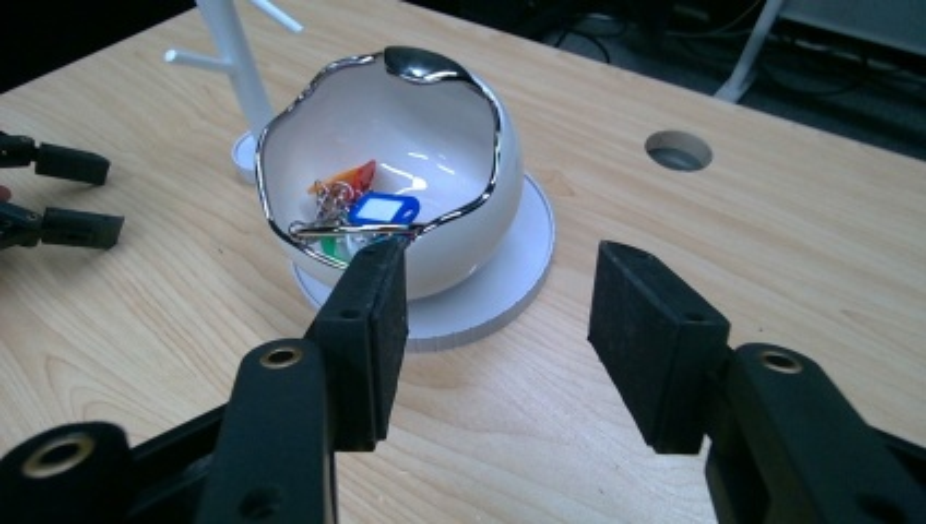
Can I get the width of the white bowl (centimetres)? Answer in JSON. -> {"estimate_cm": 12.1}
